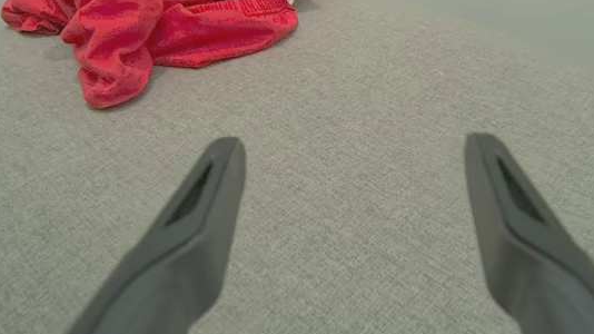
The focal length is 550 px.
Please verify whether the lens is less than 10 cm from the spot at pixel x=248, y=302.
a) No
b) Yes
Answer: a
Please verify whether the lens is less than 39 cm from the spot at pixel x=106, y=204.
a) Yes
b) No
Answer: a
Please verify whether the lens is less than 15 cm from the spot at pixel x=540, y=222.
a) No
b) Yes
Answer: b
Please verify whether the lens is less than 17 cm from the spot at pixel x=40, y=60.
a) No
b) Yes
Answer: a
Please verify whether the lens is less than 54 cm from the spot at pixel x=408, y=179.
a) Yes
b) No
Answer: a
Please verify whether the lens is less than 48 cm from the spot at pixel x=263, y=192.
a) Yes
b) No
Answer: a
